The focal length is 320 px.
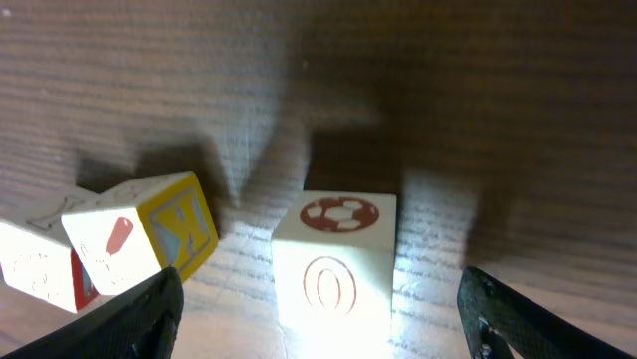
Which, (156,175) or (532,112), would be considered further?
(156,175)

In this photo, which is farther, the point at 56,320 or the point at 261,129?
the point at 56,320

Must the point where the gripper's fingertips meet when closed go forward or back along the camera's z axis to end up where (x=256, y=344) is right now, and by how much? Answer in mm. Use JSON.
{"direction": "forward", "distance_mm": 43}

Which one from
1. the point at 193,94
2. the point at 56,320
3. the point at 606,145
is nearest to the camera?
the point at 606,145

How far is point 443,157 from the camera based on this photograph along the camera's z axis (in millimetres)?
91

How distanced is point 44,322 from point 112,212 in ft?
0.47

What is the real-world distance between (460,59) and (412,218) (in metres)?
0.05

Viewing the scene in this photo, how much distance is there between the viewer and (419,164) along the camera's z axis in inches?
3.66

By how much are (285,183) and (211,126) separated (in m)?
0.03

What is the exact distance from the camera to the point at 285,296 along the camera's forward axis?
0.09 metres

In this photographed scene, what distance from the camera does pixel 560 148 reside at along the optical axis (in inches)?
3.26

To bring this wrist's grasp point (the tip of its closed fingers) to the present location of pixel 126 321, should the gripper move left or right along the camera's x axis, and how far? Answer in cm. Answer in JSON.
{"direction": "left", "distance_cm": 4.0}

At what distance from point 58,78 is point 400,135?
118 millimetres

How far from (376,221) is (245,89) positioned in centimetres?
5.5

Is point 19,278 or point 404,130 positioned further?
point 19,278

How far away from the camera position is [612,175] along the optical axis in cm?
8.2

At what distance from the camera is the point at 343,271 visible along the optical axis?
0.08 meters

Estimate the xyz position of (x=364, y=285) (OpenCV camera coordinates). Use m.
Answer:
(0.012, 0.026, 0.078)

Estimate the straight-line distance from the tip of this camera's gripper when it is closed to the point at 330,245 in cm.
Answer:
2.6

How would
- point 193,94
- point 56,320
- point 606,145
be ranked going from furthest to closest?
1. point 56,320
2. point 193,94
3. point 606,145

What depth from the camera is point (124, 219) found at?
91 millimetres

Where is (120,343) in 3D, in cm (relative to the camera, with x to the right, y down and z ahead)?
(-4.0, 3.4, 6.6)

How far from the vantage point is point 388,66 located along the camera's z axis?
0.281 feet

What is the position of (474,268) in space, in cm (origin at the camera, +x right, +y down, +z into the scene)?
(4.4, 2.5, 8.9)

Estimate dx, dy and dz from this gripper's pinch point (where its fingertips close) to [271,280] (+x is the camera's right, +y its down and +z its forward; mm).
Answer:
(-17, 4, 28)

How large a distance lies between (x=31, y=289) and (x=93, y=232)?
4.4cm

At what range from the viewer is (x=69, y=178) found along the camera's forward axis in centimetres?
12.8
